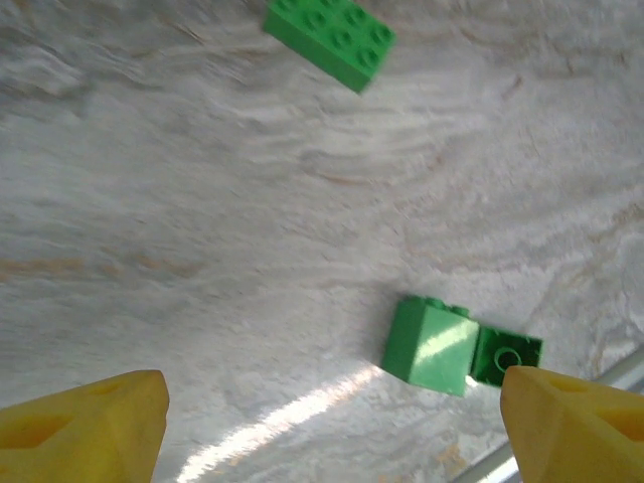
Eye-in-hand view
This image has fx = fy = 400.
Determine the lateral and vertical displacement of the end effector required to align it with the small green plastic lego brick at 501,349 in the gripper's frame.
The gripper should go 9.5 centimeters to the right and 7.7 centimeters down.
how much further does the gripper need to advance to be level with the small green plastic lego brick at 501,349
Approx. 10.4 centimeters.
